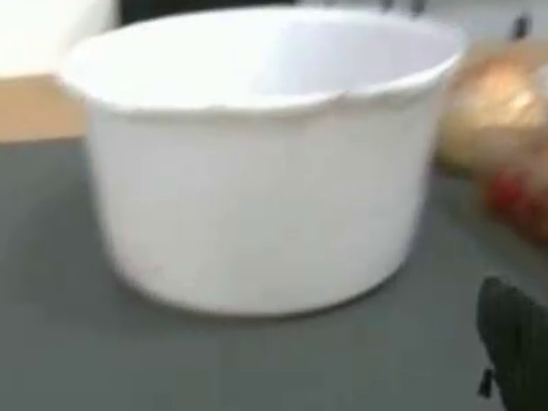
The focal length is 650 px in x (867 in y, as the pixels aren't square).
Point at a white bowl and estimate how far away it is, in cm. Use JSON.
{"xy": [262, 137], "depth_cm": 31.2}
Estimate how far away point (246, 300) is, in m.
0.357
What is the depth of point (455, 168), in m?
0.496
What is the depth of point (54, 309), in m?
0.391
